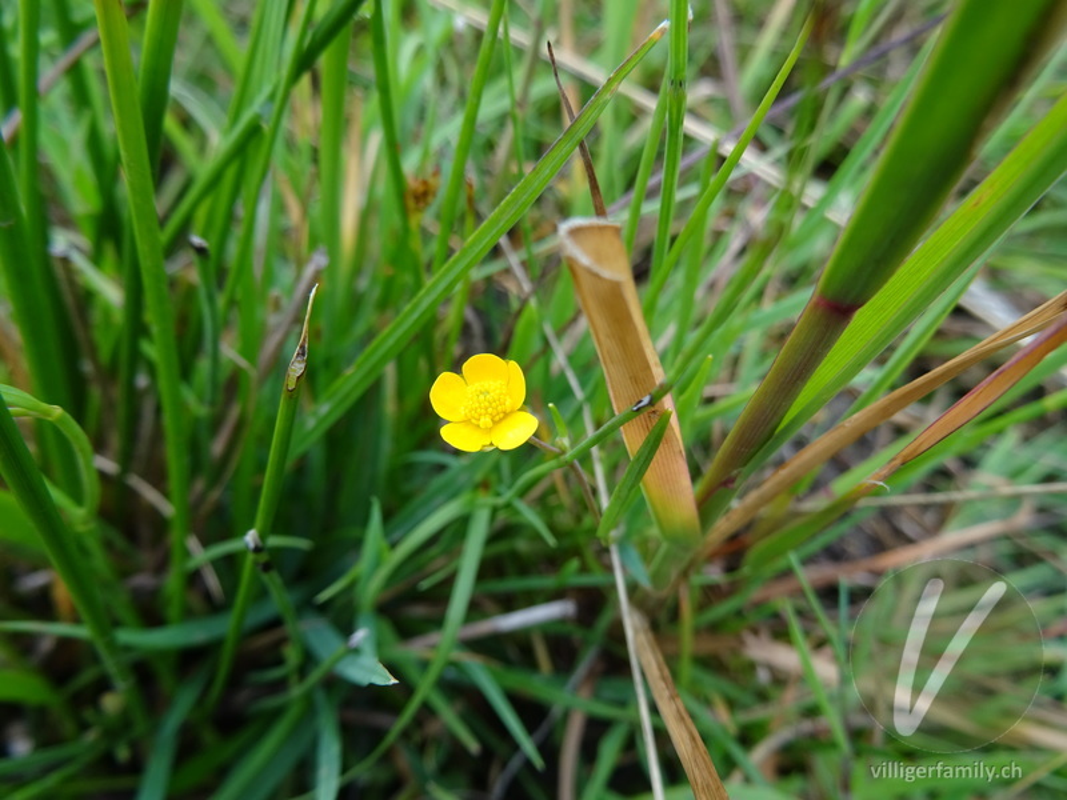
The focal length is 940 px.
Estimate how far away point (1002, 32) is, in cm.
7.7
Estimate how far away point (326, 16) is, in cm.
12.9
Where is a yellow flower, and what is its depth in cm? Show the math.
Position in the image: (483, 406)
Endpoints: (435, 380), (532, 432)
Size in pixels = √((532 - 435)² + (432 - 380)²) = 110 px
Real size ≈ 1.5 cm
Distance = focal length × real size / size in pixels = 940 × 1.5 / 110 = 12.8 cm
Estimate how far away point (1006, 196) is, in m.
0.098
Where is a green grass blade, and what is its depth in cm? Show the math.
Position in the image: (462, 262)
Endpoints: (294, 454), (662, 26)
Size in pixels = √((662 - 294)² + (454 - 26)²) = 564 px
Real size ≈ 7.9 cm
Distance = focal length × real size / size in pixels = 940 × 7.9 / 564 = 13.2 cm
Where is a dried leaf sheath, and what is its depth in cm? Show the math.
Position in the image: (628, 363)
Endpoints: (583, 219), (687, 539)
Size in pixels = √((687 - 583)² + (539 - 219)²) = 336 px
Real size ≈ 3.9 cm
Distance = focal length × real size / size in pixels = 940 × 3.9 / 336 = 10.9 cm
